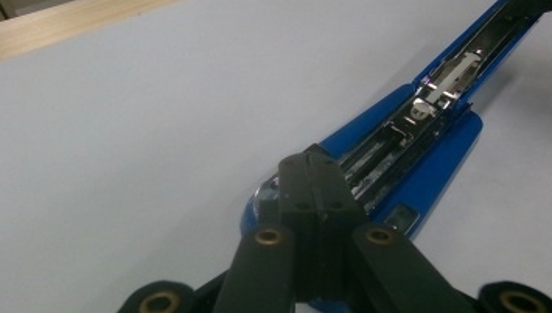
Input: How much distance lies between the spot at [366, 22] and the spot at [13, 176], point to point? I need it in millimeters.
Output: Approximately 245 millimeters.
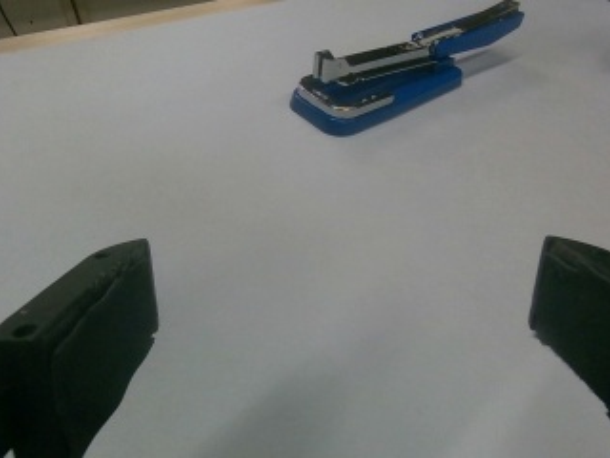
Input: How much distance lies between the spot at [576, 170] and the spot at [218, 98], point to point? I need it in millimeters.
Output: Approximately 234 millimeters.
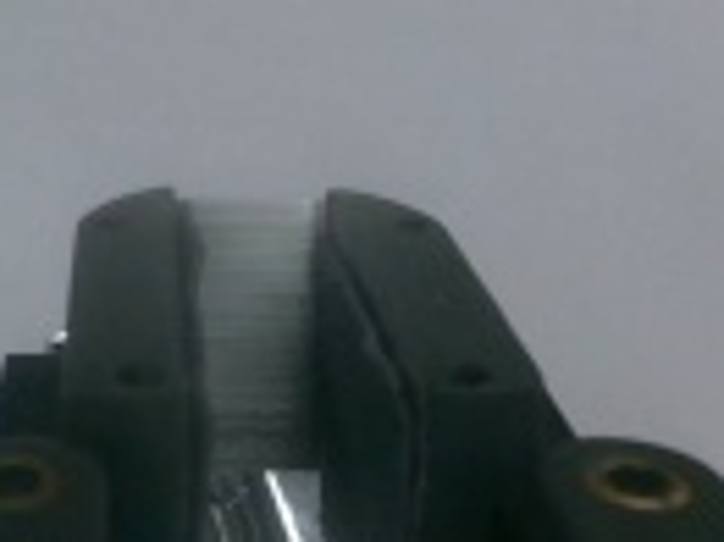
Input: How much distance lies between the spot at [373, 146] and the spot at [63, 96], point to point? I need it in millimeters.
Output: Approximately 50 millimeters.
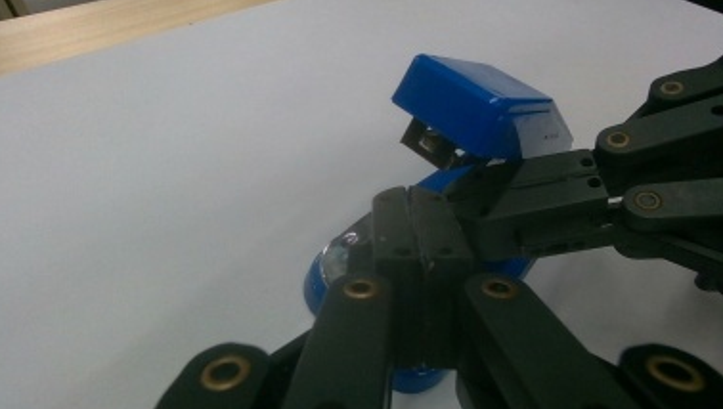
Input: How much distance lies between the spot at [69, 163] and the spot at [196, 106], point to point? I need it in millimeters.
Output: Approximately 60 millimeters.
